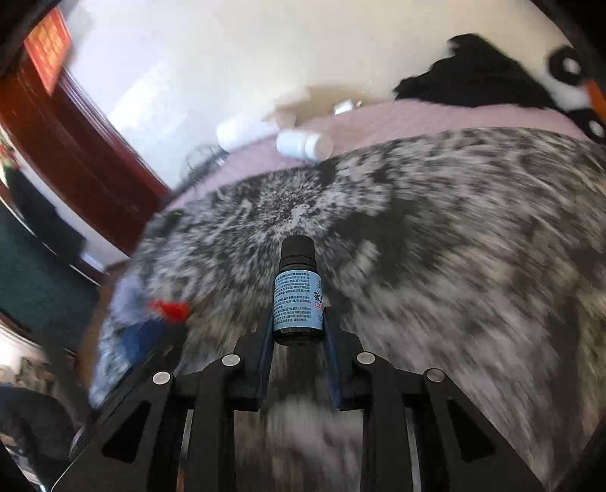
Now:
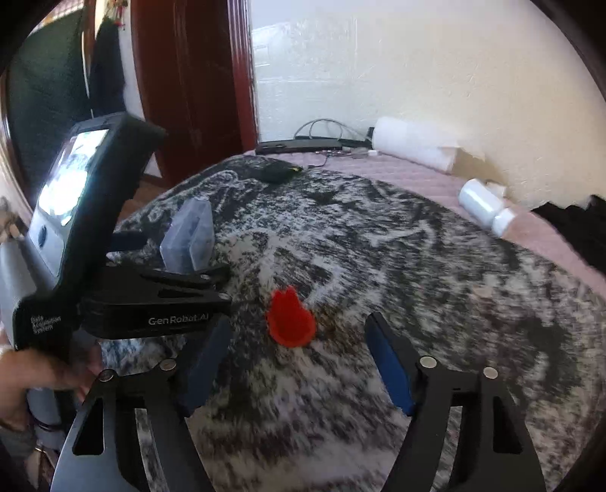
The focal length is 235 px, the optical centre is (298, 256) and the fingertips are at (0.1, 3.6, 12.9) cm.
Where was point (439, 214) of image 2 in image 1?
[260, 182]
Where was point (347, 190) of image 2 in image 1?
[201, 210]
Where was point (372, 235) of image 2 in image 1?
[209, 237]
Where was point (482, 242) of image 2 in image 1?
[296, 181]
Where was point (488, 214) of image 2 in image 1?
[299, 150]
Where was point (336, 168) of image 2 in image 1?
[202, 192]
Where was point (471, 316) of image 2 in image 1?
[274, 253]
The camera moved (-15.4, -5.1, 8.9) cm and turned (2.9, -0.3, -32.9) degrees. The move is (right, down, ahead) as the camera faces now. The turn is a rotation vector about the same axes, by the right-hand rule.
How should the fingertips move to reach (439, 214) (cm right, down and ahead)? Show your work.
In image 1: (260, 182)
Lens distortion: too large to triangulate
Depth by eye: about 23.2 cm
Right of the camera: about 16.3 cm
Down from the camera: about -4.9 cm
From the fingertips = (right, down, depth) - fingertips = (16.3, -4.9, 23.2) - (0.1, 3.6, 12.9) = (16.2, -8.5, 10.3) cm
Is that point where the fingertips would close? no
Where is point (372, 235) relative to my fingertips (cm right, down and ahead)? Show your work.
In image 1: (209, 237)
Lens distortion: small
Corrected for the turn = (209, 237) rotated by (-2.9, 0.3, 32.9) degrees = (232, 204)
Disparity in x = 232 - 372 = -140 px
Pixels from centre = 232 - 298 = -66 px
Depth = (focal length * move right - pixels from centre * move ahead) / disparity = (235 * (-15.4) - (-66) * 8.9) / (-140) = (-3619 - (-587.4)) / (-140) = -3031.6 / (-140) = 21.7 cm
Right of the camera: about 7.1 cm
Down from the camera: about -2.0 cm
From the fingertips = (right, down, depth) - fingertips = (7.1, -2.0, 21.7) - (0.1, 3.6, 12.9) = (7.0, -5.6, 8.8) cm
Is that point where the fingertips would close? no
